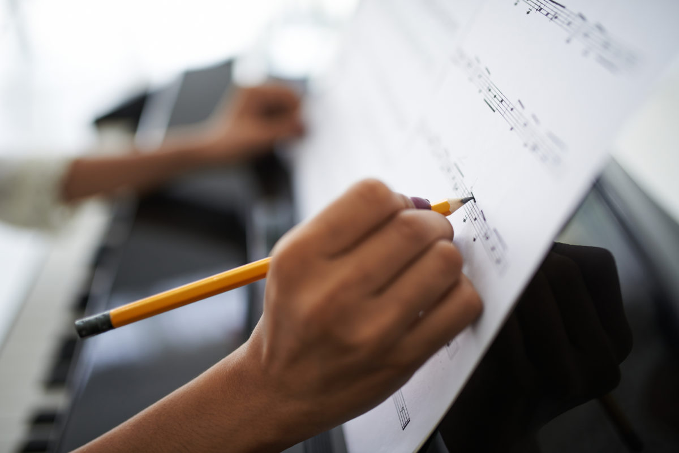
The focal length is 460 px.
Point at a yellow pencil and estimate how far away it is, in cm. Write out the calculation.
Position in the image: (206, 286)
Edges: (78, 332), (469, 197)
Span in the image = sqrt((469 - 78)^2 + (332 - 197)^2) = 414 px
Real span: about 17.5 cm
Depth = focal length * real span / span in the image = 460 * 17.5 / 414 = 19.4 cm
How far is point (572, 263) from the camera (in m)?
0.166
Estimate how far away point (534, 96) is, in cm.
17.1
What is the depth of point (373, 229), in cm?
16.1
